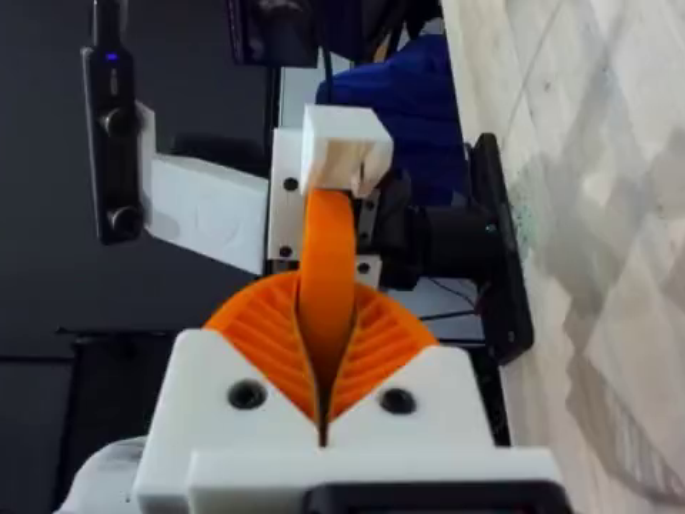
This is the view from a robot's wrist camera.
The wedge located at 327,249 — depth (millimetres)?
The wedge located at 327,249 sits about 175 millimetres away.
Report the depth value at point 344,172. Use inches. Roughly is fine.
The depth is 9 inches.
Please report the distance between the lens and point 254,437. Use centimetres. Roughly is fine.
Roughly 13 centimetres from the viewpoint.
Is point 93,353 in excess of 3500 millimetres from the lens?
No
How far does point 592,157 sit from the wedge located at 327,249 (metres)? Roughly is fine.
Estimated: 0.22 metres.
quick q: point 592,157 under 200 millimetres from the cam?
No
